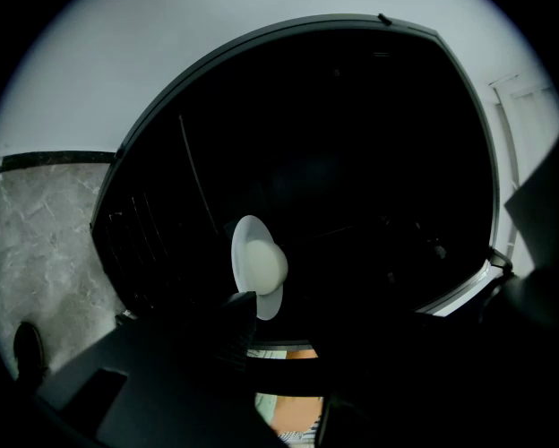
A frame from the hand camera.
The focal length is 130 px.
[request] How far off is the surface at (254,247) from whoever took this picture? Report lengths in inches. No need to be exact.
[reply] 7 in.
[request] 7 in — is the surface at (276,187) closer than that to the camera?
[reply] no
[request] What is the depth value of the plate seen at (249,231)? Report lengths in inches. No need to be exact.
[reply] 7 in.
